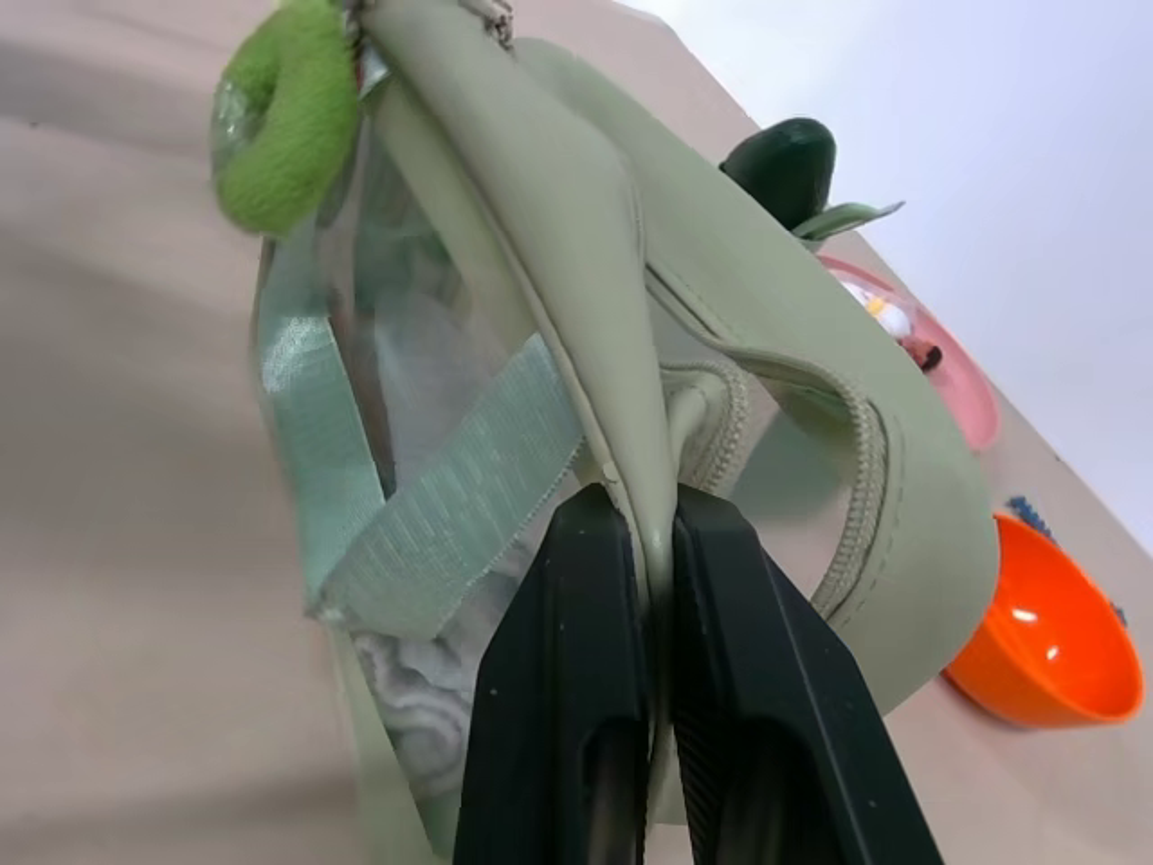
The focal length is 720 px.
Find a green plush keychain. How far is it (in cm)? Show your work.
Pixel: (285, 109)
Edges: (213, 118), (357, 118)
Size in the image = 357 - 213 = 144 px
Physical size ≈ 3.5 cm
Distance from the camera = focal length * physical size / size in the image = 720 * 3.5 / 144 = 17.5 cm
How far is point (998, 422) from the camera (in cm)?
57.6
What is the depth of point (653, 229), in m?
0.12
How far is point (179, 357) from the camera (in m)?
0.27
